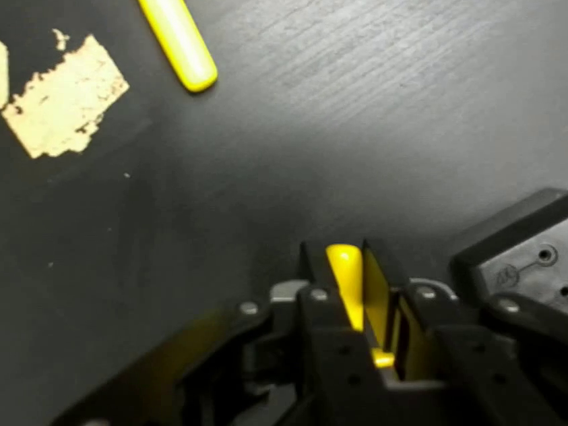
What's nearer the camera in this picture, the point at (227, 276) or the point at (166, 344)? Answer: The point at (166, 344)
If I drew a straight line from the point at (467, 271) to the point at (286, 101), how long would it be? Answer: Approximately 100 millimetres
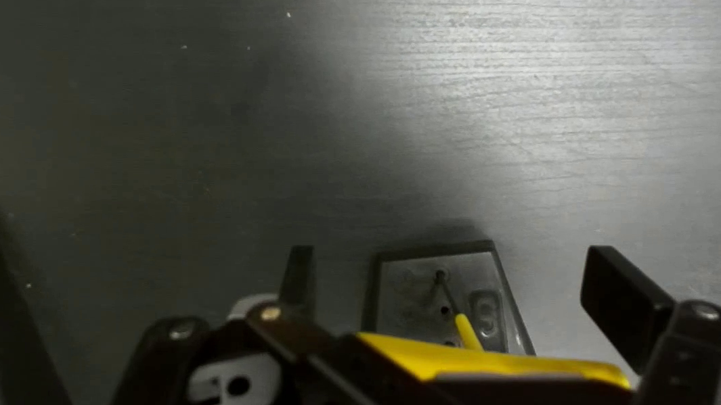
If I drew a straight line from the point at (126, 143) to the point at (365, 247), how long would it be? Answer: Approximately 123 millimetres
